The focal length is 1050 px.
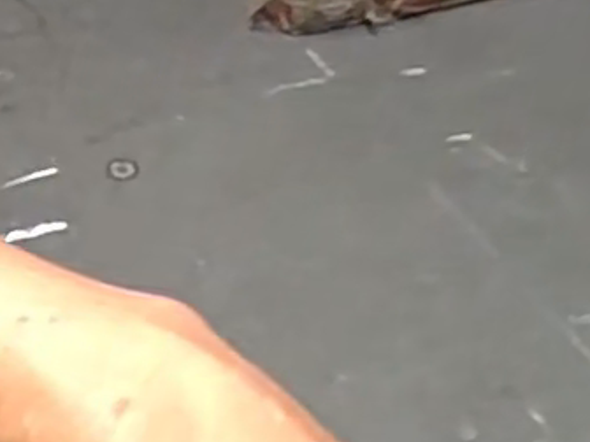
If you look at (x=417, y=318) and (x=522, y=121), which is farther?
(x=522, y=121)

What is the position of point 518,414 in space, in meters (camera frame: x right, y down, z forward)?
(0.066, 0.057, 0.309)

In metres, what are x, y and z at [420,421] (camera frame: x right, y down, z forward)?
(0.036, 0.058, 0.301)

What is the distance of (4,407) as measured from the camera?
0.554 feet

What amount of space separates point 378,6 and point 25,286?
32.7cm

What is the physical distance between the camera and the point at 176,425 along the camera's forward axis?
0.553 ft

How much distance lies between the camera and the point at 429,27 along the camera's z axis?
1.597 ft

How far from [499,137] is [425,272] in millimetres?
85

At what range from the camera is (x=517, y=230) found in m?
0.381

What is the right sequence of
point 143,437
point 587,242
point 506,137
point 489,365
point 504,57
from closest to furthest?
point 143,437 → point 489,365 → point 587,242 → point 506,137 → point 504,57

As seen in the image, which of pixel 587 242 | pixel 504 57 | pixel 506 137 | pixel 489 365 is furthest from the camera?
pixel 504 57

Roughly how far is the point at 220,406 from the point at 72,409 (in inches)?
0.95

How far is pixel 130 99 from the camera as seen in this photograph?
0.418 m

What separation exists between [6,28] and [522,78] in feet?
0.739

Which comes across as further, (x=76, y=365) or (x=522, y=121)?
(x=522, y=121)

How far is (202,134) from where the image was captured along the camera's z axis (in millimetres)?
408

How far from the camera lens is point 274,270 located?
35.6 cm

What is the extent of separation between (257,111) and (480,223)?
10.2 centimetres

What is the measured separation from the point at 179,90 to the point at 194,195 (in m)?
0.063

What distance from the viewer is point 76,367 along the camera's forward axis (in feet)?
0.562

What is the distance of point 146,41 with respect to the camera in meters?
0.455

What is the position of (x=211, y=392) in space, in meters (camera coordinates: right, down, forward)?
(-0.014, 0.029, 0.175)

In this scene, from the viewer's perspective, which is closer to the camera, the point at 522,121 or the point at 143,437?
the point at 143,437
